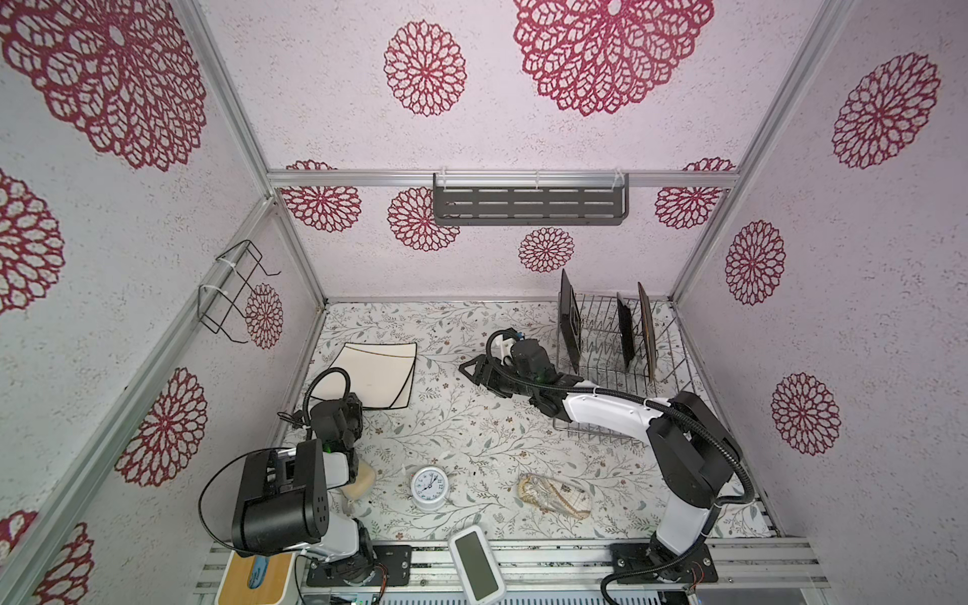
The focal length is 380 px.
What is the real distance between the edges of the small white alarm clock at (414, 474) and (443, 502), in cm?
8.9
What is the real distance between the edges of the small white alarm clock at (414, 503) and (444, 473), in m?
0.086
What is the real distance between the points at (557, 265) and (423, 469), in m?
0.733
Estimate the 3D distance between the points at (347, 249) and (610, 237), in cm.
78.1
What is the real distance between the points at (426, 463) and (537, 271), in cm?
67.7
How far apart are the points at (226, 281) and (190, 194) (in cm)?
16.8
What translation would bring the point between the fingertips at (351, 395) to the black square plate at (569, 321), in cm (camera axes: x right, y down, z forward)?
54.2, -18.5, -1.6
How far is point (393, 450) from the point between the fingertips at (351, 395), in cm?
17.2
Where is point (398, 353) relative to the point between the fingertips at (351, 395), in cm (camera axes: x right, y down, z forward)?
8.6, -9.8, 13.8
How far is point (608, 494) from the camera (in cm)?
85.1
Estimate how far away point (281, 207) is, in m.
0.991
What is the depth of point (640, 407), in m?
0.547
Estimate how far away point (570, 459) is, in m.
0.905
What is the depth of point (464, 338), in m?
1.138
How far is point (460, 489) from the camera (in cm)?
85.9
